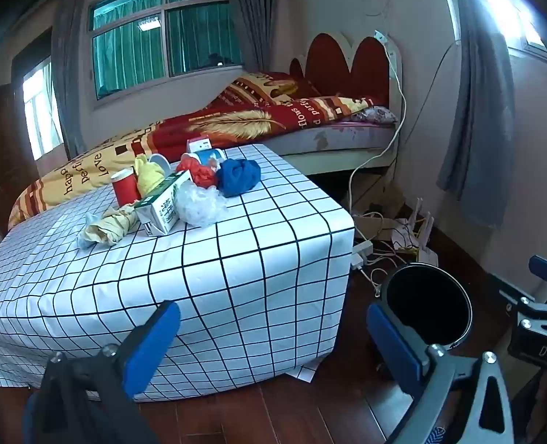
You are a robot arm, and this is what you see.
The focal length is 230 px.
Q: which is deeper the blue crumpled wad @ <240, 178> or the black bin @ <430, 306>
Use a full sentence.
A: Between the blue crumpled wad @ <240, 178> and the black bin @ <430, 306>, the one lying at greater depth is the black bin.
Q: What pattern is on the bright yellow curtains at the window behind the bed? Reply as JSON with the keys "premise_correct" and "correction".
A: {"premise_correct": false, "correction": "The curtains at the window behind the bed are not bright yellow; they are green-teal, with grey ones at the sides."}
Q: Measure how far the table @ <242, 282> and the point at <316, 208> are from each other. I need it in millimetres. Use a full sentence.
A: Between the table @ <242, 282> and the point at <316, 208>, the distance is 145 mm.
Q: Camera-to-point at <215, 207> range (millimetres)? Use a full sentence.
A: The distance from the camera to the point at <215, 207> is 289 mm.
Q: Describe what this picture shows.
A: A robot's grippers are in the foreground of a bedroom, facing a table with a checked cloth and a small pile of assorted items, with a bed behind it and a black bin on the floor to the right.
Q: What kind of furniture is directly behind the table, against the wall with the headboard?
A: A bed
